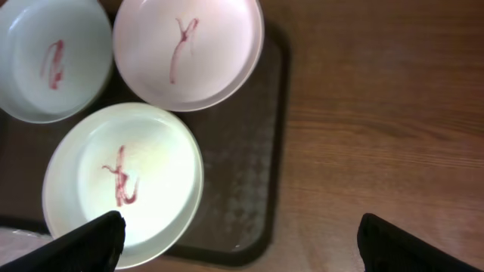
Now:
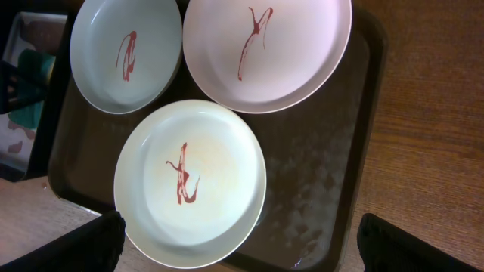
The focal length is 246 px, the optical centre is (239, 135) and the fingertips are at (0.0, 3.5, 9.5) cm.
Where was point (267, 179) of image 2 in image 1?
[203, 172]
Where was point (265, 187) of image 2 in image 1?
[203, 180]
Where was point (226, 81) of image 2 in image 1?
[159, 85]
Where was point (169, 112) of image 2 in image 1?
[103, 116]
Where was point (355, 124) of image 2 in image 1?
[275, 114]
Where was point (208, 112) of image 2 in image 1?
[143, 115]
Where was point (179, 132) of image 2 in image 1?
[115, 136]
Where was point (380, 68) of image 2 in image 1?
[289, 67]
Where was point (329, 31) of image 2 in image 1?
[246, 38]
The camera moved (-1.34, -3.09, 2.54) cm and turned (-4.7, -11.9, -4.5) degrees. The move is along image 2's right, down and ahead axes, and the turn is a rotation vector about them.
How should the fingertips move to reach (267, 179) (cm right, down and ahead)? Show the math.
Match in image 1: (203, 172)
Lens distortion: small
Without the rotation = (203, 172) rotated by (4.7, 11.9, 4.5) degrees = (252, 150)
Parallax in y = 150 − 179 = -29 px
Pixels from centre = 150 − 135 = 15 px
Depth = (focal length × move down − pixels from centre × move ahead) ÷ parallax = (246 × (-3.09) − 15 × 2.54) ÷ (-29) = (-760.14 − 38.1) ÷ (-29) = -798.24 ÷ (-29) = 27.5 cm
Right of the camera ≈ 3.0 cm
Down from the camera ≈ 5.0 cm
Offset = (right, down, depth) − fingertips = (3.0, 5.0, 27.5) − (0.0, 3.5, 9.5) = (3.0, 1.5, 18.0) cm
If I closed now, would that point be between the fingertips? no
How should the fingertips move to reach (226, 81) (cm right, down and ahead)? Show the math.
Match in image 1: (159, 85)
Lens distortion: small
Without the rotation = (159, 85) rotated by (4.7, 11.9, 4.5) degrees = (216, 62)
Parallax in y = 62 − 81 = -19 px
Pixels from centre = 62 − 135 = -73 px
Depth = (focal length × move down − pixels from centre × move ahead) ÷ parallax = (246 × (-3.09) − (-73) × 2.54) ÷ (-19) = (-760.14 − (-185.42)) ÷ (-19) = -574.72 ÷ (-19) = 30.2 cm
Right of the camera ≈ -1.6 cm
Down from the camera ≈ -6.5 cm
Offset = (right, down, depth) − fingertips = (-1.6, -6.5, 30.2) − (0.0, 3.5, 9.5) = (-1.6, -10.0, 20.7) cm
If I closed now, would that point be between the fingertips? no
